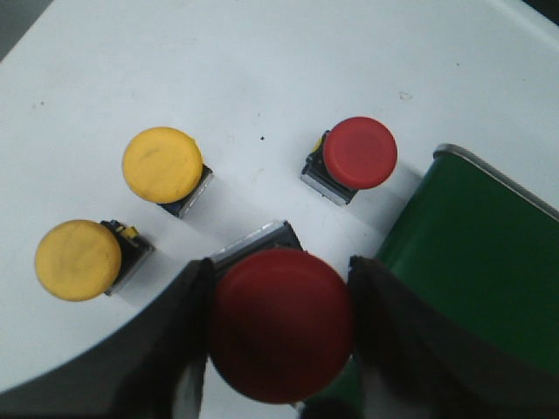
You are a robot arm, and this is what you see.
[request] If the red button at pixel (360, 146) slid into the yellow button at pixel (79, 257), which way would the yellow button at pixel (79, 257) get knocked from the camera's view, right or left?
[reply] Left
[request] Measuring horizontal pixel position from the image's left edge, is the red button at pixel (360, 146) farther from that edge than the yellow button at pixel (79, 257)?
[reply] Yes
